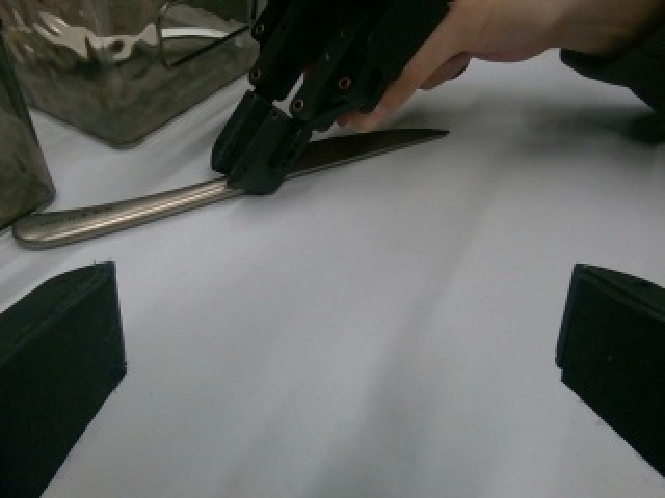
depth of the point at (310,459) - 140 mm
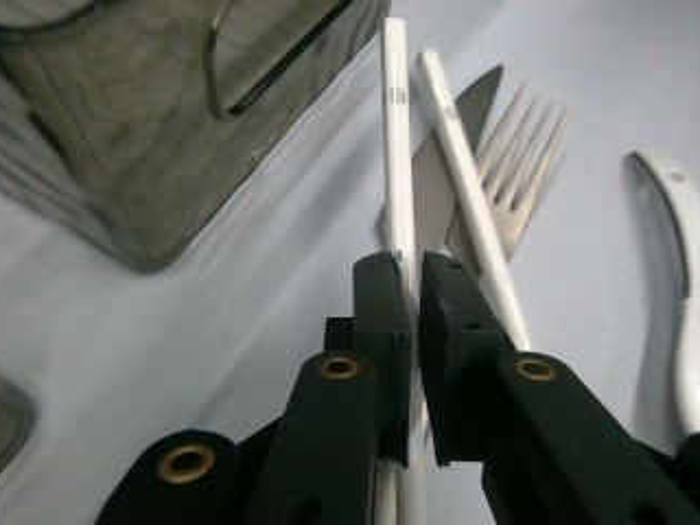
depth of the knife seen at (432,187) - 158 mm
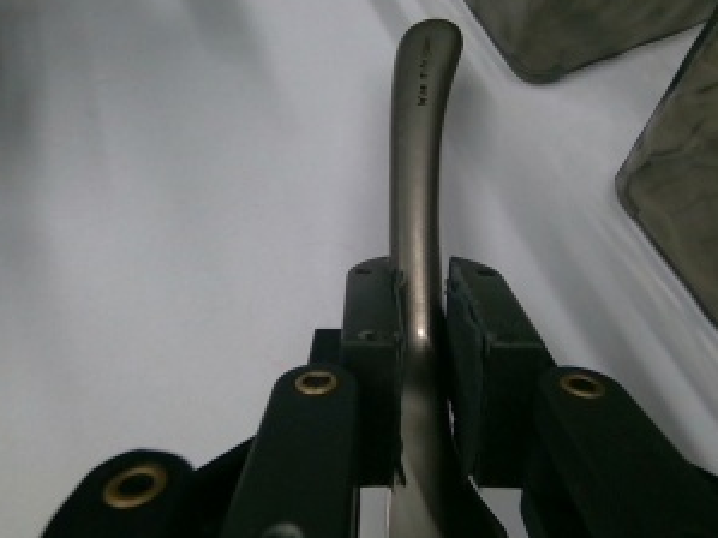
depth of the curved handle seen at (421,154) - 108 mm
